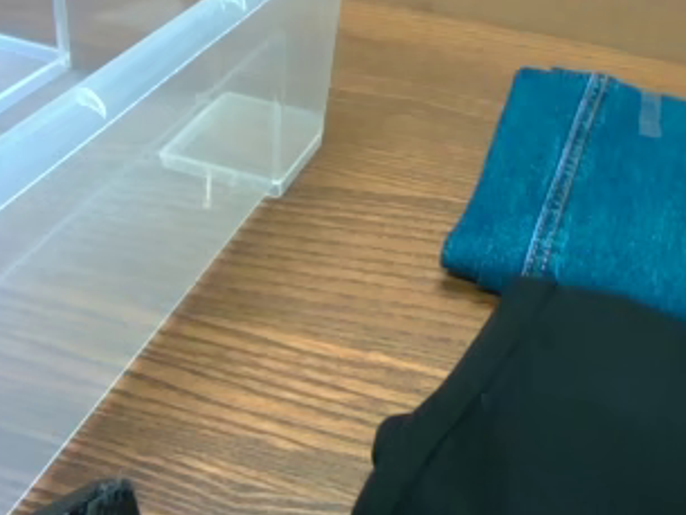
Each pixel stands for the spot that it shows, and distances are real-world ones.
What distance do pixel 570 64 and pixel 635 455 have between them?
39.2cm

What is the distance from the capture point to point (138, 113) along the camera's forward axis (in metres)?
0.230

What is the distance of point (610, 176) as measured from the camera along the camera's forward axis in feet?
1.147

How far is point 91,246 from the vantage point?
24.0cm

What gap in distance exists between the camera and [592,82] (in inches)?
16.23

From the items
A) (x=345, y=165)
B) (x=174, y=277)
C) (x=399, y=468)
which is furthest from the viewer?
(x=345, y=165)

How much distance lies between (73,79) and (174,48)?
0.940 ft

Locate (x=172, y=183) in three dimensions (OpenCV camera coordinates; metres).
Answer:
(-0.059, -0.027, 0.276)

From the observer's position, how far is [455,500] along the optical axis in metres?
0.220

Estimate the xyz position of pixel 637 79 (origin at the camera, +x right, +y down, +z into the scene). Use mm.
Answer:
(227, -138, 533)

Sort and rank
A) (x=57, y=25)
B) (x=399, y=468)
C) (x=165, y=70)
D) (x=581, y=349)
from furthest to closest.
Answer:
1. (x=57, y=25)
2. (x=581, y=349)
3. (x=399, y=468)
4. (x=165, y=70)

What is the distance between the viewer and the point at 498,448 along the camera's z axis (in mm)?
233

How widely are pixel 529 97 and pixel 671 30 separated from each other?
0.774ft

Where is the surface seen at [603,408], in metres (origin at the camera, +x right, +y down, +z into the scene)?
(0.091, 0.053, 0.242)

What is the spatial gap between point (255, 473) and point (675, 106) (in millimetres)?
315

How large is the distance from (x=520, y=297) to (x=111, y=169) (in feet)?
0.517

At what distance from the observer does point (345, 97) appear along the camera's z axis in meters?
0.484

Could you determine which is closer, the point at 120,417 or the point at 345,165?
the point at 120,417

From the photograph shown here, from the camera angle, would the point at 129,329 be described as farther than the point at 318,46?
No

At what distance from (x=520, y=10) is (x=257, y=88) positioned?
1.141 feet

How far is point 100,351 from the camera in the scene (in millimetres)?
276

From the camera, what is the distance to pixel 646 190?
1.111 ft

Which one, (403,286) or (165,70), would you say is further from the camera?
(403,286)
